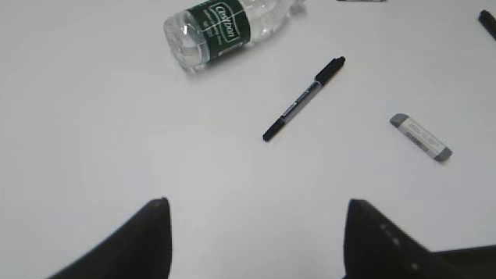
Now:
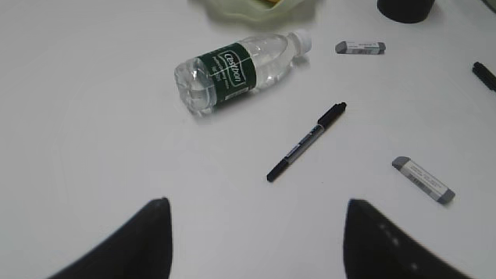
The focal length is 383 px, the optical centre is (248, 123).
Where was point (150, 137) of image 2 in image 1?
[141, 97]
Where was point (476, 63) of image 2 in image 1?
[482, 11]
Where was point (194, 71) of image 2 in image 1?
[184, 26]
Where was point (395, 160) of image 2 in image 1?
[393, 117]
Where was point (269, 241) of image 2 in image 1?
[266, 202]
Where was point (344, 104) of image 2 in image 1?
[342, 58]
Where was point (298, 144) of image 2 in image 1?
[295, 103]
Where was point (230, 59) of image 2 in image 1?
[222, 12]
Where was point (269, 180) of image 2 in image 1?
[265, 140]
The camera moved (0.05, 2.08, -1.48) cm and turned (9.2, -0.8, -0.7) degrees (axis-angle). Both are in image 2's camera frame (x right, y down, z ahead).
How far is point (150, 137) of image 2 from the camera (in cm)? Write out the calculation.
Same point in image 1: (141, 97)
Lens distortion: small
Corrected for the turn = (141, 97) rotated by (-9.2, 0.8, 0.7) degrees = (147, 157)
Parallax in y = 157 - 137 = 20 px
Pixels from centre = 157 - 123 = 34 px
Depth = (focal length × move down - pixels from centre × move ahead) / parallax = (383 × 2.08 - 34 × (-1.48)) / 20 = (796.64 - (-50.32)) / 20 = 846.96 / 20 = 42.3 cm
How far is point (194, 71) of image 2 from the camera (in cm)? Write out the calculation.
Same point in image 1: (184, 26)
Lens distortion: small
Corrected for the turn = (184, 26) rotated by (-9.2, 0.8, 0.7) degrees = (192, 89)
Parallax in y = 89 - 71 = 18 px
Pixels from centre = 89 - 123 = -34 px
Depth = (focal length × move down - pixels from centre × move ahead) / parallax = (383 × 2.08 - (-34) × (-1.48)) / 18 = (796.64 - 50.32) / 18 = 746.32 / 18 = 41.5 cm
